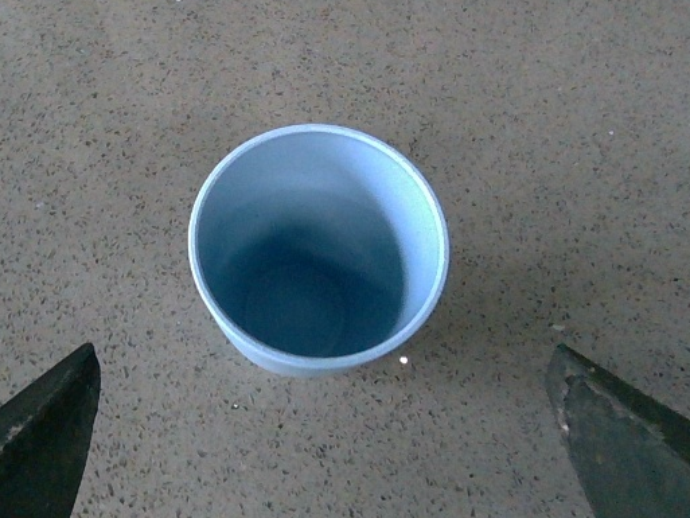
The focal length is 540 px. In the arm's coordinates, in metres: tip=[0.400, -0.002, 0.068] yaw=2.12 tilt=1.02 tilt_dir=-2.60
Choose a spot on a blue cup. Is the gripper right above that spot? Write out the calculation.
Blue cup: at (318, 230)
Going straight down, the gripper lands at: (279, 466)
Error right in the image ≈ 0.015 m
Error up in the image ≈ 0.089 m
Image right, in the arm's axes = (cos(yaw), sin(yaw)) = (cos(2.12), sin(2.12)) = (-0.522, 0.853)
Image up, in the arm's axes = (-sin(yaw), cos(yaw)) = (-0.853, -0.522)
Move = error right * image right + error up * image up = 0.015 * (-0.522, 0.853) + 0.089 * (-0.853, -0.522) = (-0.084, -0.034) m
Target = tip + move = (0.400, -0.002) + (-0.084, -0.034) = (0.316, -0.036) m
Length of the move = sqrt((-0.084)^2 + (-0.034)^2) = 0.091 m
Lined up (within 0.02 m)? 0.091 >= 0.02, so no
